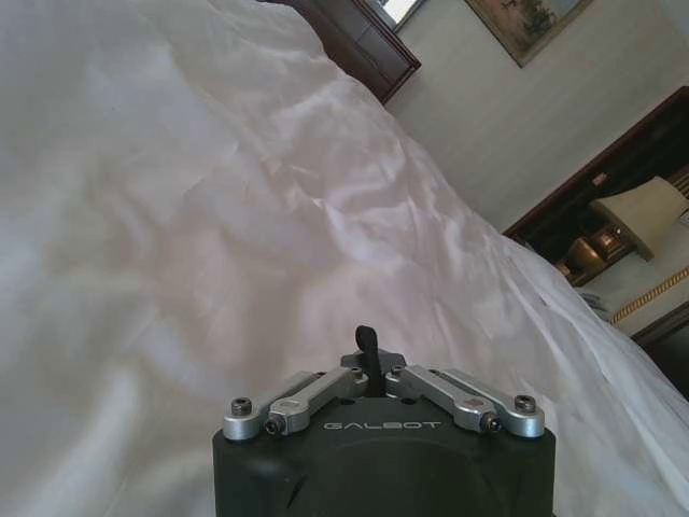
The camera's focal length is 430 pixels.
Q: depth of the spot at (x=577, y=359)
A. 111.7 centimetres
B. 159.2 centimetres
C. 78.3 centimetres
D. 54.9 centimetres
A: C
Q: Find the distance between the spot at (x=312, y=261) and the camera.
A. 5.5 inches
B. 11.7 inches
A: B
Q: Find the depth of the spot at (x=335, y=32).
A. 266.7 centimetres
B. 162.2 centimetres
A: A
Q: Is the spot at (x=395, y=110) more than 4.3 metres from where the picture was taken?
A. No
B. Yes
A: A
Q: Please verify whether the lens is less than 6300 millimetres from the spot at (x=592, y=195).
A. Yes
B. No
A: A
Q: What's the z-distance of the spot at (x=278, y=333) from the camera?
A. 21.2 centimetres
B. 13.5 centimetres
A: A
